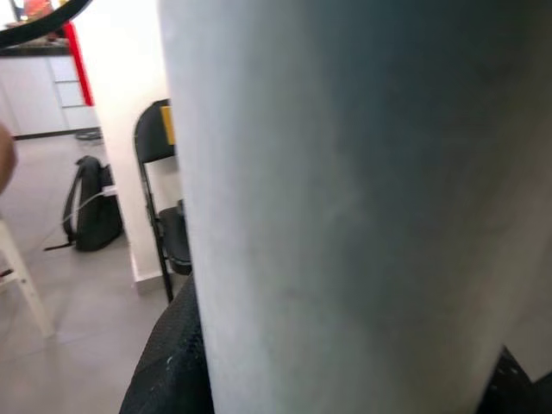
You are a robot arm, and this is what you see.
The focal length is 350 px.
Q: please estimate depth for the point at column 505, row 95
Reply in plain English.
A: Roughly 5.0 centimetres.
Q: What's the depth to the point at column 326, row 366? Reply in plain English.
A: The depth is 6.2 centimetres.
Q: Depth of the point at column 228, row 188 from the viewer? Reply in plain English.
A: Roughly 6.2 centimetres.
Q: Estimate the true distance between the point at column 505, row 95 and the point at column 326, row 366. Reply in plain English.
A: 5.2 centimetres or so.
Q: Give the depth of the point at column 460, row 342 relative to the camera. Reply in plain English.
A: That's 6.0 centimetres.
